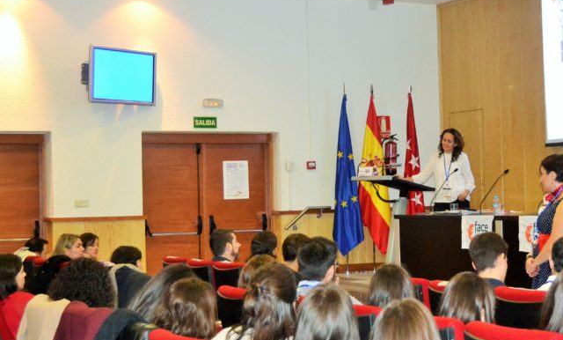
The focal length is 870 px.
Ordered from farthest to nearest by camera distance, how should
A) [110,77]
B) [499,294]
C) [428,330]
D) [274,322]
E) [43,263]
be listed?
[110,77], [43,263], [499,294], [274,322], [428,330]

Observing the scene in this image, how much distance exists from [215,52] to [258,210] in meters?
2.13

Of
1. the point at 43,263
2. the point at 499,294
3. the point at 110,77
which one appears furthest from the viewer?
the point at 110,77

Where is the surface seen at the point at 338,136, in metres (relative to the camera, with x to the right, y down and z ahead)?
(0.75, -0.44, 11.46)

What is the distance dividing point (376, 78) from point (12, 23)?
465cm

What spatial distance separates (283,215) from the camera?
36.9ft

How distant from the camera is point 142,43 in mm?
10641

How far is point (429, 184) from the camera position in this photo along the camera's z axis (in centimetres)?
1070

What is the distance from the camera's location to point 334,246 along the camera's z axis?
4617 millimetres

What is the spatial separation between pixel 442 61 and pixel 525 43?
1.57 m

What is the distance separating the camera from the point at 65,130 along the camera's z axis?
33.7ft

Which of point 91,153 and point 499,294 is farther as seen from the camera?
point 91,153

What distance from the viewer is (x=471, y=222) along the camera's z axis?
777cm

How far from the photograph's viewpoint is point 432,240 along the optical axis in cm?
843

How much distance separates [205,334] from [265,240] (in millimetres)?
2805

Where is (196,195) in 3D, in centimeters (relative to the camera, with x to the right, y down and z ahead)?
(-109, 33, 1126)

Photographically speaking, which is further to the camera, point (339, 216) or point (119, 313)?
point (339, 216)

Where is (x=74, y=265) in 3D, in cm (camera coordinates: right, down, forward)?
(-100, 46, 426)

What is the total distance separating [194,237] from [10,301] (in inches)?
255

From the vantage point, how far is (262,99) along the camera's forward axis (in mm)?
11232

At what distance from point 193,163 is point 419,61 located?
3442 millimetres

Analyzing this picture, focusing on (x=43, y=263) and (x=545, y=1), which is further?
(x=545, y=1)

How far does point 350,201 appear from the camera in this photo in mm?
11140
